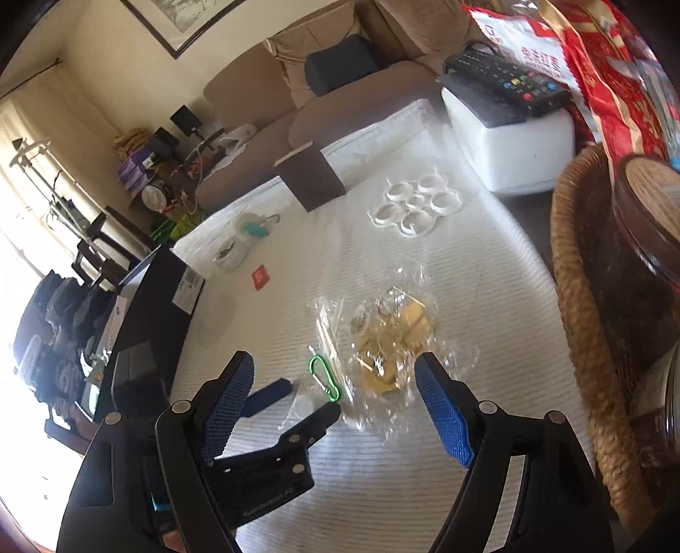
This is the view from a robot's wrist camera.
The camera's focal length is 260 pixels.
The scene depth at the carabiner @ [324, 378] is 9.2in.
Between the spot at [286, 189] and the gold clips @ [395, 340], the greater distance from the camera belongs to the spot at [286, 189].
The range from the camera to the spot at [406, 494] is 5.4in.
The depth of the spot at [374, 445] is 6.8in.
In this photo, of the spot at [470, 342] and the spot at [144, 325], the one closer to the camera is the spot at [470, 342].
Between the spot at [361, 318] and the spot at [317, 277], the lens is nearest to the spot at [361, 318].
